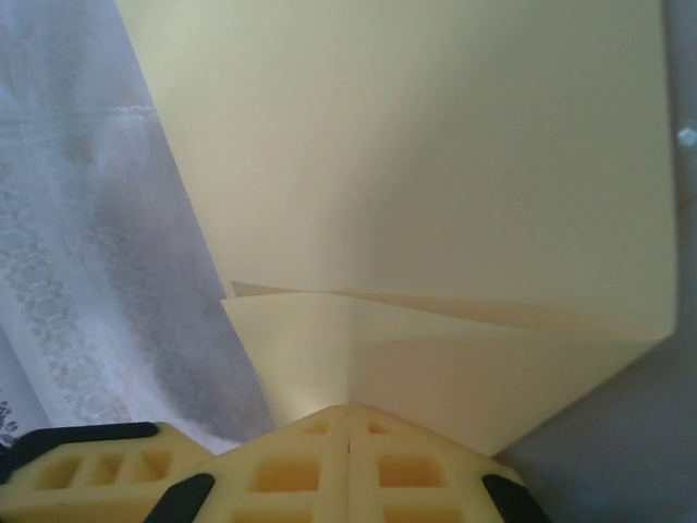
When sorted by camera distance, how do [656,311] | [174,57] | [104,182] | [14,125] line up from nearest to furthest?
[656,311], [174,57], [104,182], [14,125]

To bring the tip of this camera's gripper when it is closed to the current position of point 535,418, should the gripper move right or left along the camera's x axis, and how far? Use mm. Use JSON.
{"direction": "right", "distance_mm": 26}

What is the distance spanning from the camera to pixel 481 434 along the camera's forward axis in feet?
0.23

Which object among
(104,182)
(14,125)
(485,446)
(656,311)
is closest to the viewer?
(656,311)

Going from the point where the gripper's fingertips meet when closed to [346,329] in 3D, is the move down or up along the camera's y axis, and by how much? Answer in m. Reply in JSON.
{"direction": "up", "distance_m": 0.023}

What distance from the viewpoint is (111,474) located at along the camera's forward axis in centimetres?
10.8

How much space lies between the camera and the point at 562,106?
0.04 meters

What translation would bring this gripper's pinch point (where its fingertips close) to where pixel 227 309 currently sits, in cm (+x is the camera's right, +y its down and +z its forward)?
(-3.3, -2.4, 2.1)

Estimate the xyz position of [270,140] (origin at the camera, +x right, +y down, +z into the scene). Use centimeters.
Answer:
(-1.4, -2.3, 7.8)

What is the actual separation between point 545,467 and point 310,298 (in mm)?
50

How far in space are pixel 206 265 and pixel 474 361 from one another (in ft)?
0.25

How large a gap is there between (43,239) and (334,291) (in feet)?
0.75

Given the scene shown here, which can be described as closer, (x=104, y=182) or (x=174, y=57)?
(x=174, y=57)

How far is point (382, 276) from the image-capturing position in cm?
7.2

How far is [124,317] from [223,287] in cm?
9.8

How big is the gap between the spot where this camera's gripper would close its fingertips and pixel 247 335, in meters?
0.04

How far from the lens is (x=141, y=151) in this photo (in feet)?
0.40

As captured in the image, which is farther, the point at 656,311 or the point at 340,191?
the point at 340,191

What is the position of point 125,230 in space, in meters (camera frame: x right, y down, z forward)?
(-0.078, -0.012, 0.148)

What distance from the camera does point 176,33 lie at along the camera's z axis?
88 mm

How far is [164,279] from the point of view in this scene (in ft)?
0.46

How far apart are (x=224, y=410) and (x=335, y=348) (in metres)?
0.07

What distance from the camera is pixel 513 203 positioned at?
0.172 ft

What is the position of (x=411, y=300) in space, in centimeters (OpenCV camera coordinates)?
(1.0, 0.5, 6.9)

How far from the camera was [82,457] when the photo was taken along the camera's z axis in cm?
10.9

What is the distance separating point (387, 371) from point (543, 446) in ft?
0.09

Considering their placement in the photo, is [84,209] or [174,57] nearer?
[174,57]
